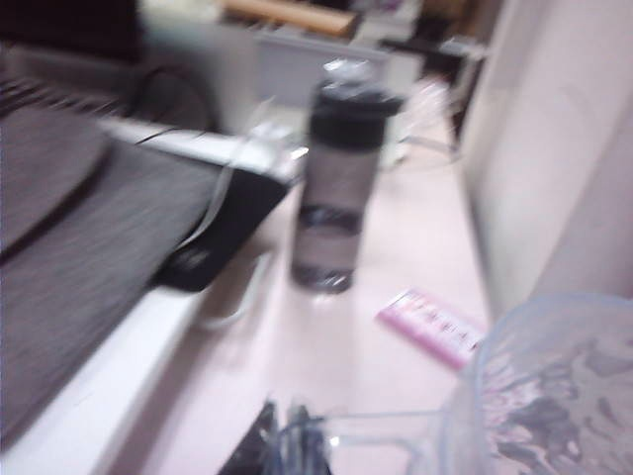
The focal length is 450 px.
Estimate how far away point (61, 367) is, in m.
0.26
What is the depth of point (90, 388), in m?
0.26
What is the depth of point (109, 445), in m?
0.24
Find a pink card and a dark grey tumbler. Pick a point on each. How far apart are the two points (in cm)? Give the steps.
Pink card: at (435, 328), depth ≈ 41.4 cm
Dark grey tumbler: at (341, 189), depth ≈ 39.2 cm
Gap in the image plane ≈ 15.3 cm
Depth gap = 41.4 − 39.2 = 2.2 cm
Distance = √(gap in the image plane² + depth gap²) = √(15.3² + 2.2²) = 15.5 cm
